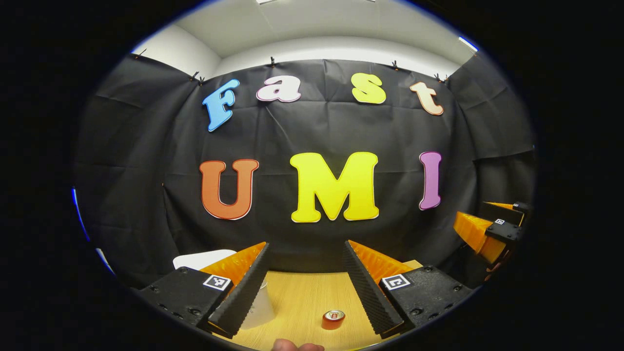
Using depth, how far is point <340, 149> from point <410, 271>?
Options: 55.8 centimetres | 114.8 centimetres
55.8 centimetres

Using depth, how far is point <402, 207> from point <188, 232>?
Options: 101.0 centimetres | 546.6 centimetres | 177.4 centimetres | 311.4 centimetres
101.0 centimetres

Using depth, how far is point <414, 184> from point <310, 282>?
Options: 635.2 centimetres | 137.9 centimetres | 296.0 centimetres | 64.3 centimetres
64.3 centimetres

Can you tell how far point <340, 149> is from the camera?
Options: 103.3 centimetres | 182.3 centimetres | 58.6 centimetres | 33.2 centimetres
58.6 centimetres

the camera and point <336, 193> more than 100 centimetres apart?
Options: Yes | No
No

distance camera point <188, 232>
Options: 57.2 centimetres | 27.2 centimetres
57.2 centimetres

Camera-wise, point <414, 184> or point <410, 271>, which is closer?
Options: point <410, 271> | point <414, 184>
point <410, 271>

